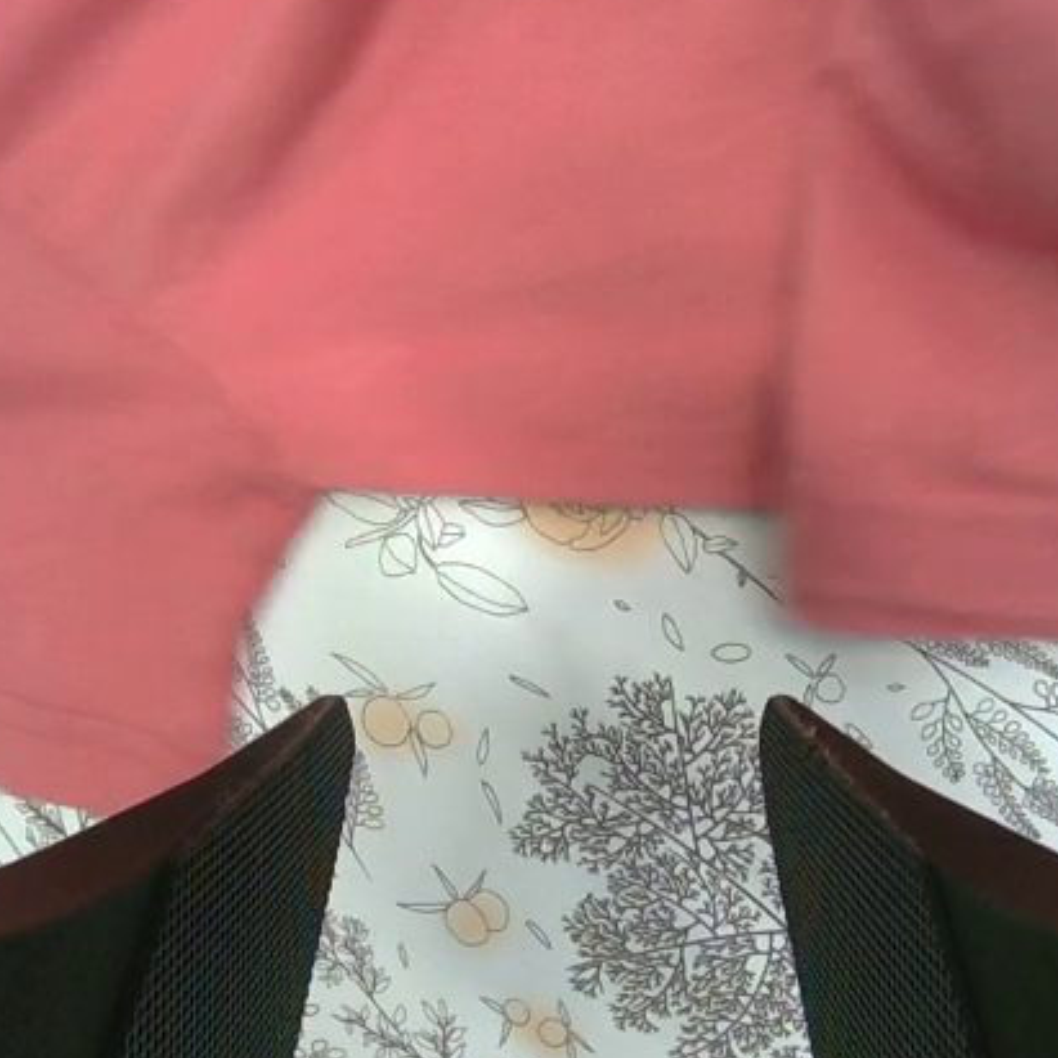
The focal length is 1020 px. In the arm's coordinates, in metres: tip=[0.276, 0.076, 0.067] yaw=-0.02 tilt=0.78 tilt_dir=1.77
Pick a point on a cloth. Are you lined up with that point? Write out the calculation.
Cloth: at (129, 256)
Where the gripper would land if lowered vertically: (614, 653)
Gap right in the image ≈ -0.105 m
Gap up in the image ≈ 0.081 m
Image right, in the arm's axes = (cos(yaw), sin(yaw)) = (cos(-0.02), sin(-0.02)) = (1.000, -0.020)
Image up, in the arm's axes = (-sin(yaw), cos(yaw)) = (0.020, 1.000)
Move = gap right × image right + gap up × image up = -0.105 × (1.000, -0.020) + 0.081 × (0.020, 1.000) = (-0.103, 0.083) m
Target = tip + move = (0.276, 0.076) + (-0.103, 0.083) = (0.173, 0.159) m
Distance to move = √((-0.103)² + 0.083²) = 0.132 m
Lined up (within 0.02 m)? 0.132 ≥ 0.02, so no
